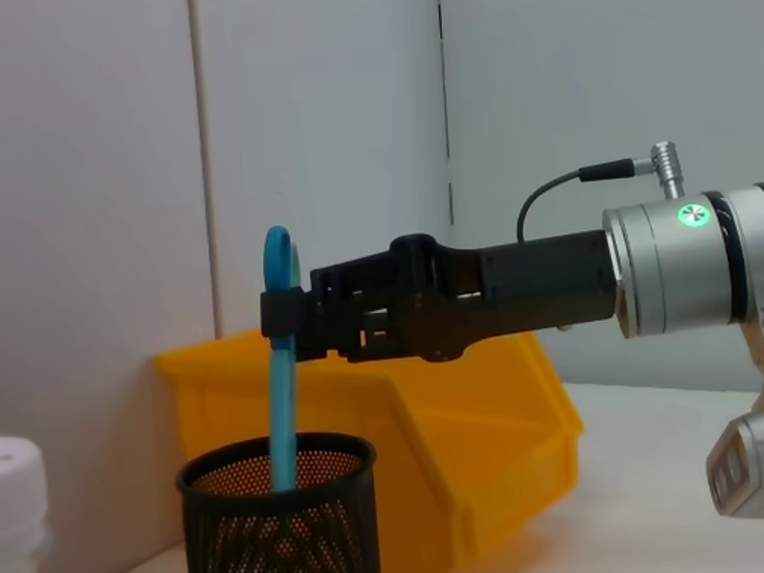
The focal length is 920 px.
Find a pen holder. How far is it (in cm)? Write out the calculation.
Location: (310, 532)
Edge pixels: (183, 507), (374, 507)
Apparent size = 374 − 183 = 191 px
Real size ≈ 7.5 cm
Depth = focal length × real size ÷ apparent size = 920 × 7.5 ÷ 191 = 36.1 cm
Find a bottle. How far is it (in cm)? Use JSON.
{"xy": [24, 537], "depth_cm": 16.7}
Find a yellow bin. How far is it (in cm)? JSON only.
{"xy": [475, 434], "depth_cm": 58.5}
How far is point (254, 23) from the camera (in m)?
0.654
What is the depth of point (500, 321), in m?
0.414
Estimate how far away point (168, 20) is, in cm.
57.5
